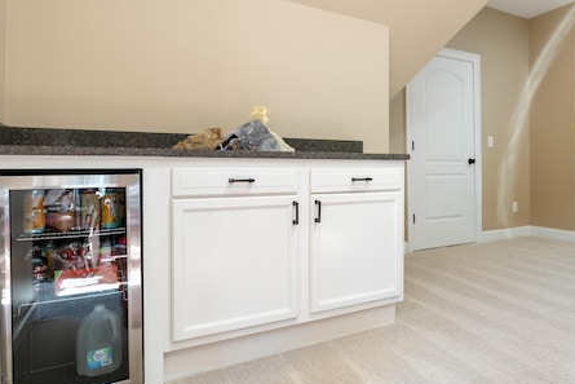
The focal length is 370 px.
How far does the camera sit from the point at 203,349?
1604 millimetres

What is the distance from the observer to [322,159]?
5.71ft

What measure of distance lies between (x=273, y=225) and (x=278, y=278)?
0.24m

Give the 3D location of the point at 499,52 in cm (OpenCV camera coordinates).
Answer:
(253, -166, 417)

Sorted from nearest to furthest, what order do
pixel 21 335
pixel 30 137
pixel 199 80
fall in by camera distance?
pixel 21 335 < pixel 30 137 < pixel 199 80

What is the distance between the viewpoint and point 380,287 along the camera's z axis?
6.25ft

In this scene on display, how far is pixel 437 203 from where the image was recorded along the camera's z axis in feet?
12.7

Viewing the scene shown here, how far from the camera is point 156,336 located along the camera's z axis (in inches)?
58.3

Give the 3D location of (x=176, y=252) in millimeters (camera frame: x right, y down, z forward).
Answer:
(-419, 232, 1487)

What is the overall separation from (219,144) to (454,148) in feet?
10.2

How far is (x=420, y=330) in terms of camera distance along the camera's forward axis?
190 cm

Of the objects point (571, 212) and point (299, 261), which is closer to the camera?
point (299, 261)

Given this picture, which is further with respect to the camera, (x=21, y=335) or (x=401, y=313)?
(x=401, y=313)

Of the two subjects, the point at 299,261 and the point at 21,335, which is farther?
the point at 299,261

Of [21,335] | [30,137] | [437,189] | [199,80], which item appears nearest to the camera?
[21,335]

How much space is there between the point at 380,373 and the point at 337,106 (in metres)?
1.59

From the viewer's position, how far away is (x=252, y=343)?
170 centimetres

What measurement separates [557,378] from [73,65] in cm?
249

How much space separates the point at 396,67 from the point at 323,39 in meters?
0.82

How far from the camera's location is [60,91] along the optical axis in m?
1.81

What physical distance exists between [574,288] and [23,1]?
3.57 meters

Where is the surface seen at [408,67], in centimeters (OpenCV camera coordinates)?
(99, -101, 292)

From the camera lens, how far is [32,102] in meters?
1.78
